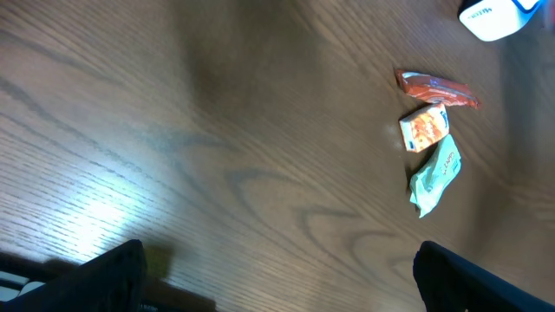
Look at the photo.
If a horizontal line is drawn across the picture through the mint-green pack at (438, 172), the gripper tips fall below it.
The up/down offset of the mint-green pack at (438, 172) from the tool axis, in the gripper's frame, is 0.151 meters down.
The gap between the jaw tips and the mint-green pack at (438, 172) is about 0.441 meters.
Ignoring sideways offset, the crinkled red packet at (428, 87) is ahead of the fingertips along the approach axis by 0.345 meters.
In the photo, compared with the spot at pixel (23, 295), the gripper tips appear higher.
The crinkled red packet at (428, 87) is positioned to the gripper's right.
